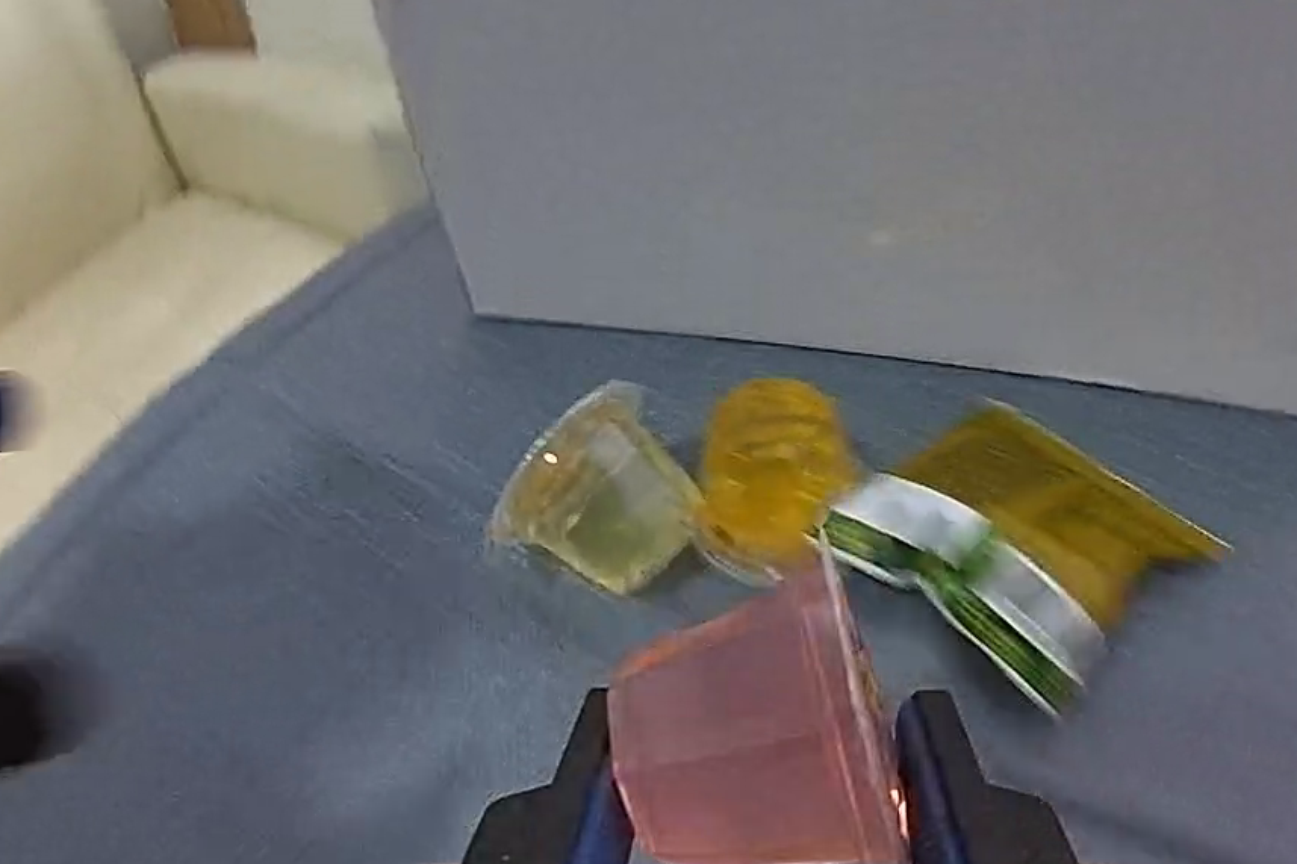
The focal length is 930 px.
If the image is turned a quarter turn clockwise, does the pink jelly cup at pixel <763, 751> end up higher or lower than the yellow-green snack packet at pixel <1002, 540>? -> Higher.
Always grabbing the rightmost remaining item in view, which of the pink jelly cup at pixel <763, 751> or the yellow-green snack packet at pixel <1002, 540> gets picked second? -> The pink jelly cup.
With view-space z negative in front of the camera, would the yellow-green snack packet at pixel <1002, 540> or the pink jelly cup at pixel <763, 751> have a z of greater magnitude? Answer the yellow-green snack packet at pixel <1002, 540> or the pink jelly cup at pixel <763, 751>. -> The yellow-green snack packet.
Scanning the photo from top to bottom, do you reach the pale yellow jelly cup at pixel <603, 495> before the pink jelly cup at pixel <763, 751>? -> Yes.
